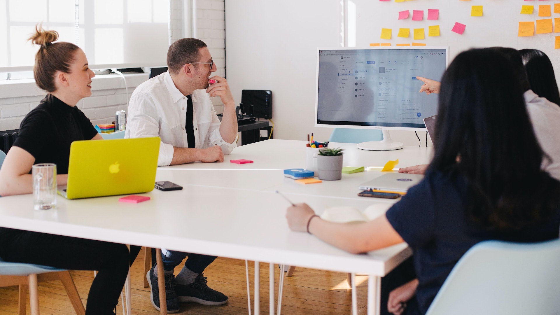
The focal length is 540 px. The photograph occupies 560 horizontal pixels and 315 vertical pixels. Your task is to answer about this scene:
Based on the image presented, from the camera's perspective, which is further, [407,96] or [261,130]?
[261,130]

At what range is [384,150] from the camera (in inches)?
101

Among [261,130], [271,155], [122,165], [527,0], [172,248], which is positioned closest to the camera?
[172,248]

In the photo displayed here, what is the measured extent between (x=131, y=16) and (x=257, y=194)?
2513 millimetres

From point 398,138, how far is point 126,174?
275 cm

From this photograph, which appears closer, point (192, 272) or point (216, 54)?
point (192, 272)

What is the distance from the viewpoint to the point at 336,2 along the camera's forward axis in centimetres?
404

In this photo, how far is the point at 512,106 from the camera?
1053 mm

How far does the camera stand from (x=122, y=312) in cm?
244

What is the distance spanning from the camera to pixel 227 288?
2.68 m

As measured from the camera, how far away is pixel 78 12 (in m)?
3.30

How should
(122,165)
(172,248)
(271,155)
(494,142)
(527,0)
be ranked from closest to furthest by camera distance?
1. (494,142)
2. (172,248)
3. (122,165)
4. (271,155)
5. (527,0)

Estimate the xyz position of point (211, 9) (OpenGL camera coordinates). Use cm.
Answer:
(-56, 122, -441)

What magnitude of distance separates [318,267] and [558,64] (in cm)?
297

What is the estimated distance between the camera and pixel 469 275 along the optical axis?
1.04 metres

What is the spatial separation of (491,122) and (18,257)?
1.41 m

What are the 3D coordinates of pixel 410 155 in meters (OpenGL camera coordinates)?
(0.59, 0.01, -2.44)

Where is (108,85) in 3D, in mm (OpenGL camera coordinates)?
(-1102, 465, -3463)

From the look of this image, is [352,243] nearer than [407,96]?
Yes

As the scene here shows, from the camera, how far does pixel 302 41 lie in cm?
424

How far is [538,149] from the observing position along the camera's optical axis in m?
1.08

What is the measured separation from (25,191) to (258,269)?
766 millimetres

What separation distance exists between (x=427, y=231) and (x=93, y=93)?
9.13 ft
